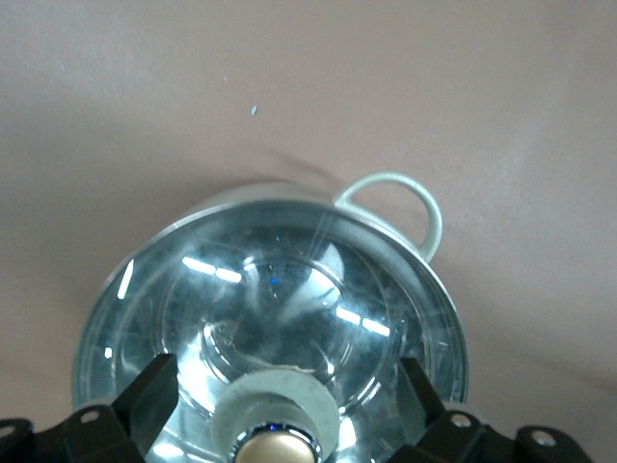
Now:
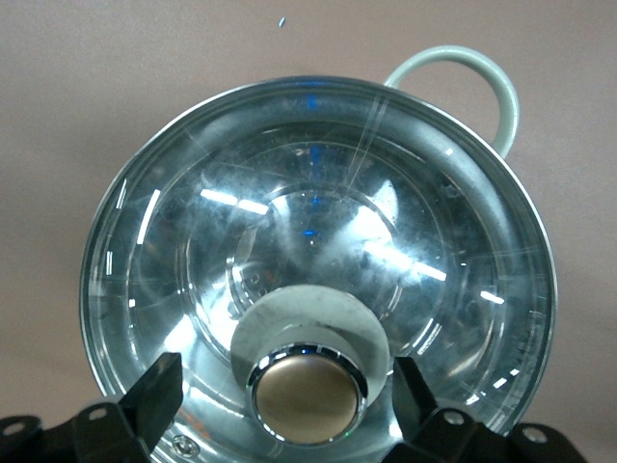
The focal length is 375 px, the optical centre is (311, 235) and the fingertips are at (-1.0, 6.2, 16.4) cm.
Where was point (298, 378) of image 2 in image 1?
[268, 451]
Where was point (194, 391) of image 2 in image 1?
[164, 443]
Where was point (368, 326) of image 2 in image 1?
[323, 399]
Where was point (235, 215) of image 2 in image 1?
[212, 283]
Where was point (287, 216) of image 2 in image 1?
[256, 283]
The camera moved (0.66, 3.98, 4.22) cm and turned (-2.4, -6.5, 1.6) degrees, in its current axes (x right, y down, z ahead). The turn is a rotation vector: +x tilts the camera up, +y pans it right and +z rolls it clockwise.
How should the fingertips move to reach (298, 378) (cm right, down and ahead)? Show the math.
Same point in image 1: (268, 451)
Lens distortion: small
With the camera's turn undone = (268, 451) rotated by (2.4, 6.5, -1.6) degrees = (317, 430)
Parallax in y = 430 - 378 = 52 px
Pixels from centre = 430 - 235 = 195 px
Depth = (focal length × move down - pixels from centre × move ahead) / parallax = (375 × 3.98 - 195 × 4.22) / 52 = (1492.5 - 822.9) / 52 = 669.6 / 52 = 12.9 cm
Right of the camera = (x - centre x) × depth / focal length = (298 - 311) × 12.9 / 375 = -0.4 cm
Down from the camera = (y - centre y) × depth / focal length = (378 - 235) × 12.9 / 375 = 4.9 cm
From the fingertips = (right, down, depth) - fingertips = (-0.4, 4.9, 12.9) - (-1.0, 6.2, 16.4) = (0.6, -1.3, -3.5) cm
Would closing now pinch that exact spot? maybe
